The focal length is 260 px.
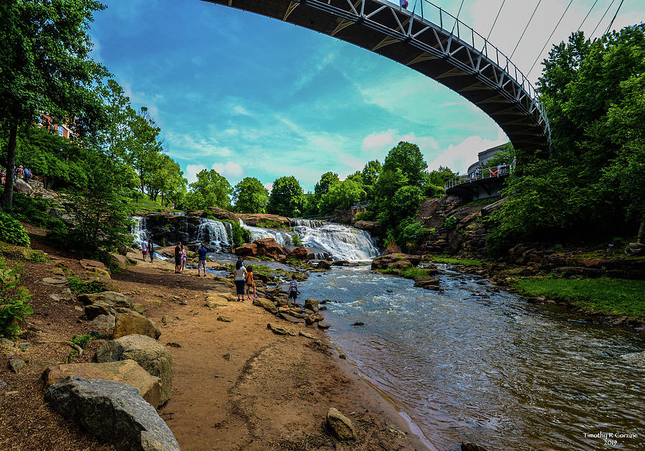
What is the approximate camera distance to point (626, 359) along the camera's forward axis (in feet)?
25.2

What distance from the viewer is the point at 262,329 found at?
860cm

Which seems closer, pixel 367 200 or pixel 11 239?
pixel 11 239

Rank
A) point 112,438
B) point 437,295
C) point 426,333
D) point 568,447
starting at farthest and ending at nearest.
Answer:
point 437,295
point 426,333
point 568,447
point 112,438

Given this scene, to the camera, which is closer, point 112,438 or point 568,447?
point 112,438

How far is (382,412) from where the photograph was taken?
516cm

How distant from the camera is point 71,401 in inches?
109

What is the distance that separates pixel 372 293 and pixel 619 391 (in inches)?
468

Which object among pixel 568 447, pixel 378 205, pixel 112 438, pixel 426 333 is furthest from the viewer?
pixel 378 205

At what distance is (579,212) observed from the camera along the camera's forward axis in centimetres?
1983

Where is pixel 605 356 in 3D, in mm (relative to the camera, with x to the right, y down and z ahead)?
(8747, 4046, 7980)

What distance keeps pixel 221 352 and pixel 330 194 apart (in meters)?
71.8

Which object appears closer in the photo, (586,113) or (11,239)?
(11,239)

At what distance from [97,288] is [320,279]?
645 inches

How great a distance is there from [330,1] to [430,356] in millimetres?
25214

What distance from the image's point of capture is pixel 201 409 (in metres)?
4.17

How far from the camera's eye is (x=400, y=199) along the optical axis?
47.4 m

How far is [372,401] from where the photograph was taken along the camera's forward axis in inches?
217

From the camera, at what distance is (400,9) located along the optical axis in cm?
2031

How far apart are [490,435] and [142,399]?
584 centimetres

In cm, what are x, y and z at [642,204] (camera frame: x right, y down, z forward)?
(1847, -122, 1489)

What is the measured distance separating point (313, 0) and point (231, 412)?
23.3m

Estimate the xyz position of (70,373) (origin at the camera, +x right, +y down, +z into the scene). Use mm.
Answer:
(-3208, 1885, 3285)
